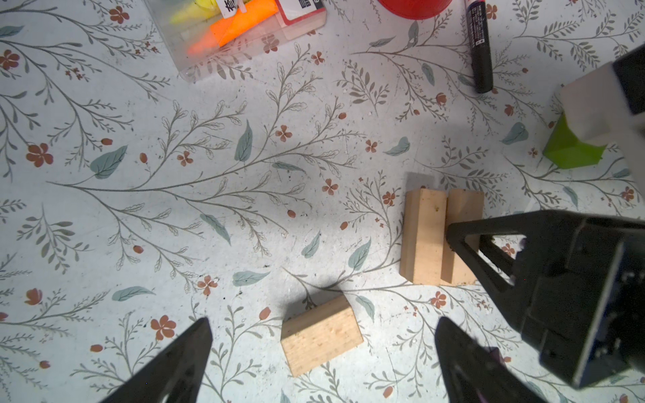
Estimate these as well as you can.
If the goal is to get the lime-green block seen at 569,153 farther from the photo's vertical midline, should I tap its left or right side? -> Left
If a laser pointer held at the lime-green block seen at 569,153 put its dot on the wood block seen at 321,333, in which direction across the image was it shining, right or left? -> Left
